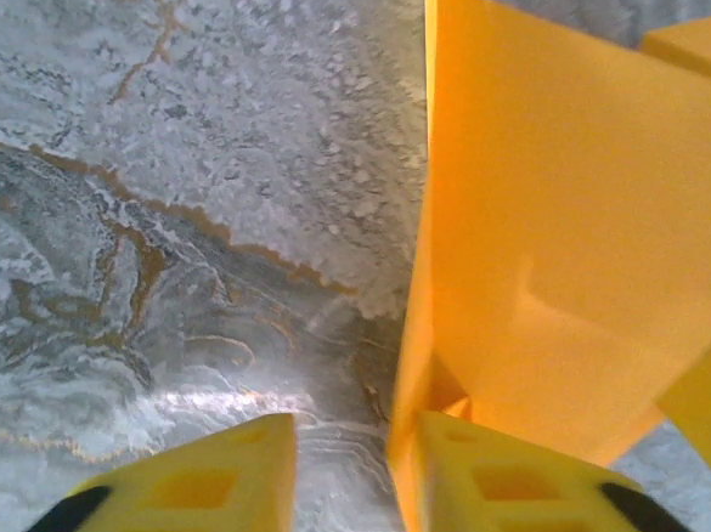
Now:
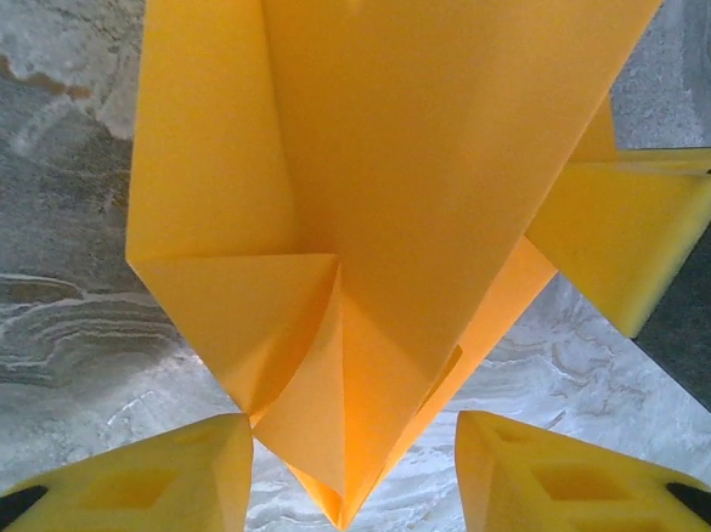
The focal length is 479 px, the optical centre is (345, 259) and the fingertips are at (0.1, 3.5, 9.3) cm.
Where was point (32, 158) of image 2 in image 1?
[315, 333]
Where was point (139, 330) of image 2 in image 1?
[342, 448]
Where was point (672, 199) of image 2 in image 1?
out of view
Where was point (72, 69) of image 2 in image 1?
[352, 277]
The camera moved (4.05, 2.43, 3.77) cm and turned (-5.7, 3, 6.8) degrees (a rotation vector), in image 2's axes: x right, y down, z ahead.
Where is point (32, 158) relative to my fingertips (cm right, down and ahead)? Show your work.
Same point in image 1: (315, 333)
Lens distortion: small
Corrected for the turn = (315, 333) rotated by (5.7, -3, -6.8) degrees = (296, 290)
Parallax in x = 296 - 32 = 264 px
Pixels from centre = 296 - 345 = -49 px
Depth = (focal length · move right - pixels from centre · move ahead) / parallax = (479 · 4.05 - (-49) · 3.77) / 264 = (1939.95 - (-184.73)) / 264 = 2124.68 / 264 = 8.0 cm
Right of the camera = (x - centre x) · depth / focal length = (32 - 345) · 8.0 / 479 = -5.2 cm
Down from the camera = (y - centre y) · depth / focal length = (158 - 259) · 8.0 / 479 = -1.7 cm
From the fingertips = (right, down, depth) - fingertips = (-5.2, -1.7, 8.0) - (0.1, 3.5, 9.3) = (-5.3, -5.2, -1.3) cm
Would closing now pinch that exact spot? no
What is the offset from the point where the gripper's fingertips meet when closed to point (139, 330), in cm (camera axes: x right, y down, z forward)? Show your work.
Same point in image 1: (342, 448)
Lens distortion: small
Corrected for the turn = (342, 448) rotated by (5.7, -3, -6.8) degrees = (336, 396)
Parallax in x = 336 - 139 = 197 px
Pixels from centre = 336 - 345 = -9 px
Depth = (focal length · move right - pixels from centre · move ahead) / parallax = (479 · 4.05 - (-9) · 3.77) / 197 = (1939.95 - (-33.93)) / 197 = 1973.88 / 197 = 10.0 cm
Right of the camera = (x - centre x) · depth / focal length = (139 - 345) · 10.0 / 479 = -4.3 cm
Down from the camera = (y - centre y) · depth / focal length = (330 - 259) · 10.0 / 479 = 1.5 cm
From the fingertips = (right, down, depth) - fingertips = (-4.3, 1.5, 10.0) - (0.1, 3.5, 9.3) = (-4.4, -2.0, 0.7) cm
Would closing now pinch that exact spot? maybe
